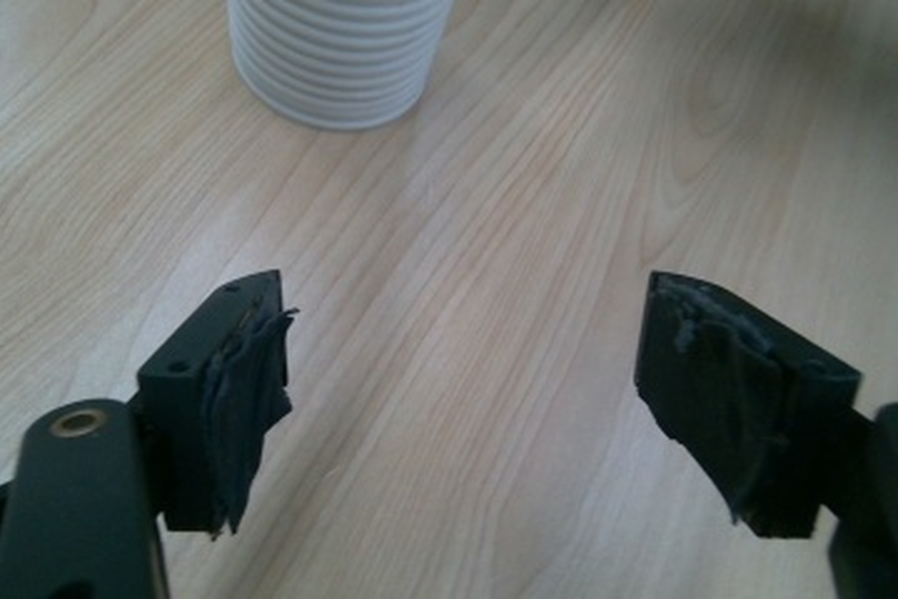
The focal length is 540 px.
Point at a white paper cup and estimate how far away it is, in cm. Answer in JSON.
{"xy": [333, 56], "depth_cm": 16.1}
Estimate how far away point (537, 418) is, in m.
0.166
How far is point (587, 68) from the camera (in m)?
0.228
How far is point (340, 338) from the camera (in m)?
0.162
